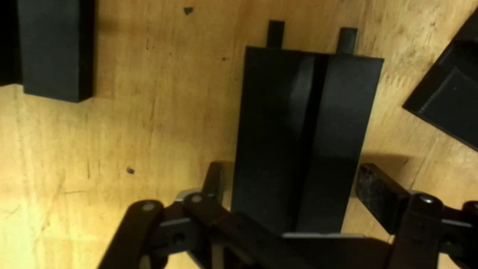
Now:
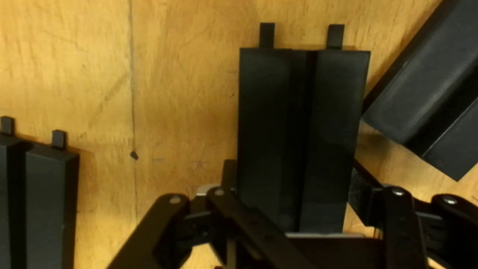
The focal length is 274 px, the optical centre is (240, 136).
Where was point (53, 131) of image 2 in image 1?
out of view
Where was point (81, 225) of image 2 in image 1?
out of view
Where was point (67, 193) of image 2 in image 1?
out of view
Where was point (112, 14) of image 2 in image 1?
out of view
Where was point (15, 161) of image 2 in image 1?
out of view
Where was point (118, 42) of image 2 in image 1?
out of view
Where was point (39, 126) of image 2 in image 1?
out of view
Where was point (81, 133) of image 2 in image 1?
out of view
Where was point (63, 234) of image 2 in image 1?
out of view
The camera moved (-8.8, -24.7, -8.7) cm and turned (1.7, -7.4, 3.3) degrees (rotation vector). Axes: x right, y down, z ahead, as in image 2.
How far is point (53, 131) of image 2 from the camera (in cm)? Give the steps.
Match in image 1: out of view, so can't triangulate
Depth ~ 17.6 cm
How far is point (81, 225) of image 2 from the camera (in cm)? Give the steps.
Match in image 1: out of view, so can't triangulate
Depth ~ 19.9 cm
